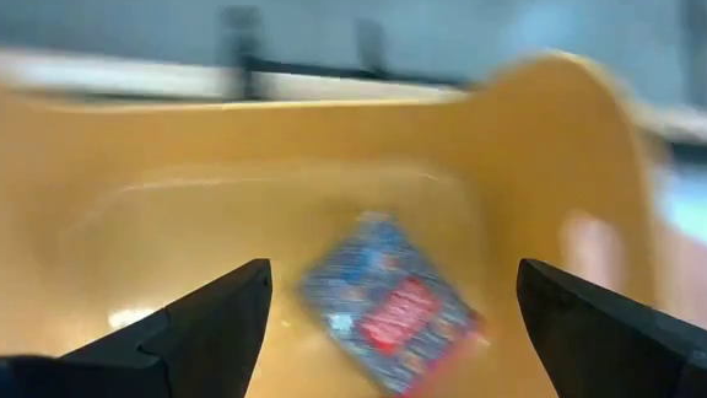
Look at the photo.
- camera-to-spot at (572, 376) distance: 81 mm
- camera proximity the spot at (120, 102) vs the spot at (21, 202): the spot at (21, 202)
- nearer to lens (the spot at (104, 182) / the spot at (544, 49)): the spot at (104, 182)
